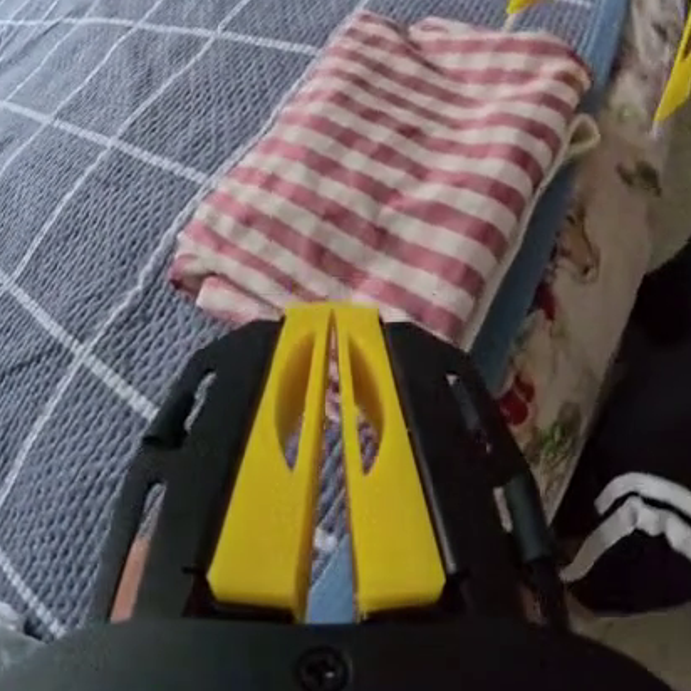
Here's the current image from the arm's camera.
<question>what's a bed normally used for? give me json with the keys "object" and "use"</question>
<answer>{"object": "bed", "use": "sleeping or resting on"}</answer>
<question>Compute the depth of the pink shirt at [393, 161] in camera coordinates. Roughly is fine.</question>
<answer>About 29 centimetres.</answer>
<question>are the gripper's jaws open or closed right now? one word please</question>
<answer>closed</answer>
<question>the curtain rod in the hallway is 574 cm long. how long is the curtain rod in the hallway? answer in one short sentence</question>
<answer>the curtain rod in the hallway is 574 cm long.</answer>
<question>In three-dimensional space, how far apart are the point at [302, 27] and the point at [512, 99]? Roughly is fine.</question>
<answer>About 27 centimetres.</answer>
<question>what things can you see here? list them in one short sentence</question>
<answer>there's a folded red and white striped cloth, a blue-grey bedcover with white lines, some floral fabric, something black with white stripes, and a black and yellow gripper.</answer>
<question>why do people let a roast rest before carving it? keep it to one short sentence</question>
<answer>resting helps the meat hold on to its juices when it's cut.</answer>
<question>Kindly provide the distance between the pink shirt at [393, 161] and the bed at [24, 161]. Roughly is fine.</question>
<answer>About 45 centimetres.</answer>
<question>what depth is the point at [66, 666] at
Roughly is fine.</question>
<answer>About 5 centimetres.</answer>
